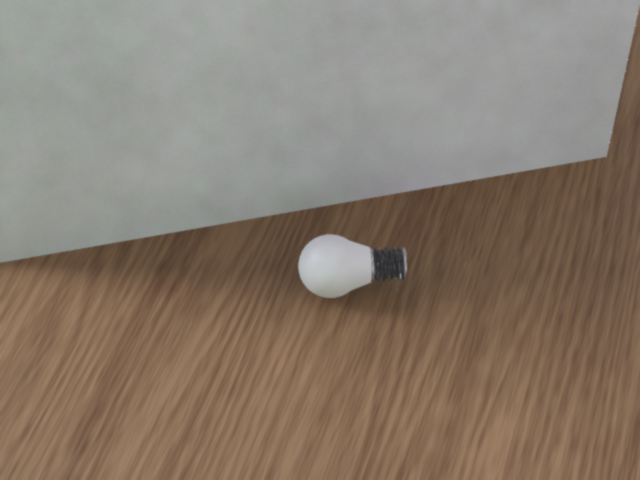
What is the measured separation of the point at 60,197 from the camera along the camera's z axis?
52.0 cm

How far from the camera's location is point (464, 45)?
51.9 cm

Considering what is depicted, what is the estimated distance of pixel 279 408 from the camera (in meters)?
0.494

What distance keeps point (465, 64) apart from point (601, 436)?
0.132 meters

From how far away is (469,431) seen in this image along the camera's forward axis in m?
0.490

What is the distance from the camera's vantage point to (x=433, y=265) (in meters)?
0.538

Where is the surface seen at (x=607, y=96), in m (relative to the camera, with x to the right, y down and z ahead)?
(0.103, -0.051, 0.555)

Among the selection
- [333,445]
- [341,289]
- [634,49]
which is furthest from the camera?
[634,49]

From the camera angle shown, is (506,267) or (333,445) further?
(506,267)

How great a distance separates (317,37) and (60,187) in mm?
99

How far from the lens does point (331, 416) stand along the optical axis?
49.3cm

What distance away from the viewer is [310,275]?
0.515 metres

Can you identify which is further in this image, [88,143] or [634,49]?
[634,49]

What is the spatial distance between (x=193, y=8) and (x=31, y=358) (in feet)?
0.414

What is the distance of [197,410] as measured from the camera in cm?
49.3

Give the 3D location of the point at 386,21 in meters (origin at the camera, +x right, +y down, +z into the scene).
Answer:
(0.022, -0.071, 0.502)

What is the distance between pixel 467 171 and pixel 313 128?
6.8cm
